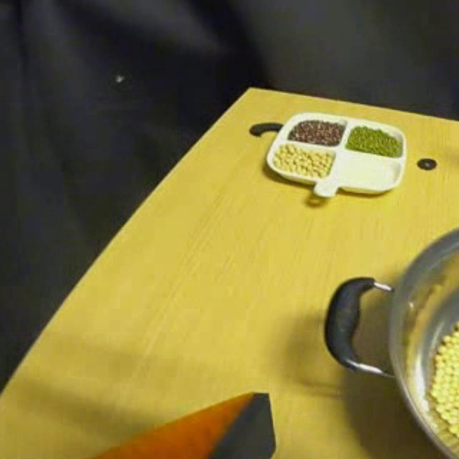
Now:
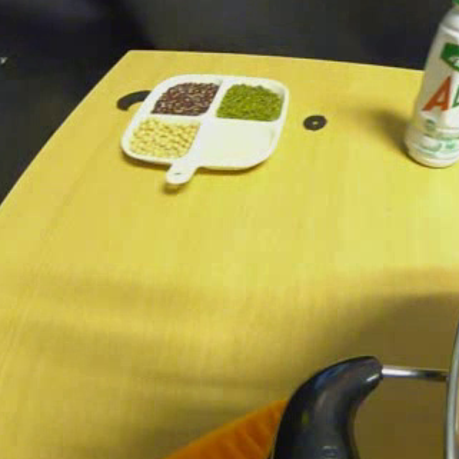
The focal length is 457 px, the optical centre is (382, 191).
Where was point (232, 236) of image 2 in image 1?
[371, 245]
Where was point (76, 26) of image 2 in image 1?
[205, 57]
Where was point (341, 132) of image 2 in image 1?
[449, 173]
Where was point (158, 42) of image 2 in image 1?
[277, 84]
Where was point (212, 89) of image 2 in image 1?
[338, 127]
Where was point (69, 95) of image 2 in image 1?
[176, 124]
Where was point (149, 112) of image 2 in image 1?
[286, 139]
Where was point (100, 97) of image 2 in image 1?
[232, 124]
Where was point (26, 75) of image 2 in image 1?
[142, 97]
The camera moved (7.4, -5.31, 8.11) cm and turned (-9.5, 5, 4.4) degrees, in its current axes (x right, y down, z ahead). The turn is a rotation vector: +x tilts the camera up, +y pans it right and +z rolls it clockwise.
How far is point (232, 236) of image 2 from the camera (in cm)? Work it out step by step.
Match in image 1: (371, 245)
Lens distortion: too large to triangulate
Estimated depth ~ 35.4 cm
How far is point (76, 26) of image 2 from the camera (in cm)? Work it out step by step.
Match in image 1: (205, 57)
Lens distortion: too large to triangulate
Estimated depth ~ 52.2 cm
